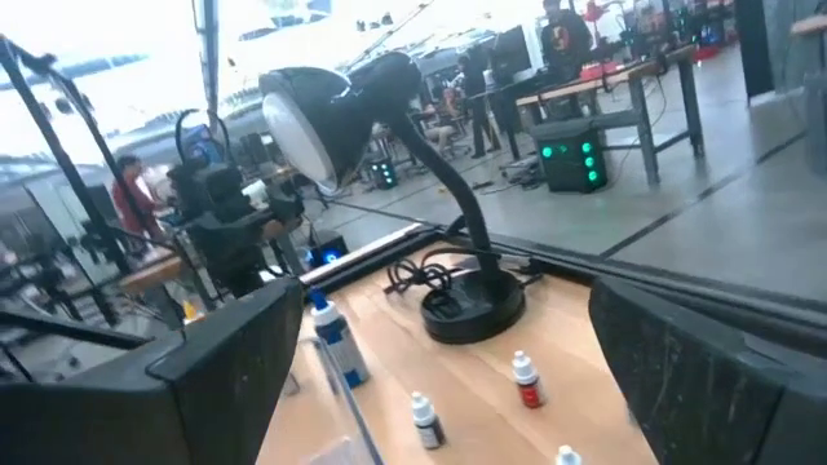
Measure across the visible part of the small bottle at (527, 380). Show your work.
Physical span ≈ 4.8 cm
Endpoints: (517, 351), (537, 407)
Span in the image = √((537 − 517)² + (407 − 351)²) = 59 px
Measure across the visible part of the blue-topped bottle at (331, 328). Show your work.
Physical span ≈ 11.7 cm
Endpoints: (312, 289), (360, 384)
Span in the image = √((360 − 312)² + (384 − 289)²) = 106 px
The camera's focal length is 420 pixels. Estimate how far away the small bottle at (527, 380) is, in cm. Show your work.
Depth = focal length × physical span / span in the image = 420 × 4.8 / 59 = 34.2 cm
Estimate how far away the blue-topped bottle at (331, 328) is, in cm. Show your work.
Depth = focal length × physical span / span in the image = 420 × 11.7 / 106 = 46.4 cm
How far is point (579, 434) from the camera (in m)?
0.30
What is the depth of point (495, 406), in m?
0.36
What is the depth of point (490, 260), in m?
0.51
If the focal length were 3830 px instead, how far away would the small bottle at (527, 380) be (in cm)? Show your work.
Depth = focal length × physical span / span in the image = 3830 × 4.8 / 59 = 311.6 cm
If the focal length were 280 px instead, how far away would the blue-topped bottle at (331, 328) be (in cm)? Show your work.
Depth = focal length × physical span / span in the image = 280 × 11.7 / 106 = 30.9 cm
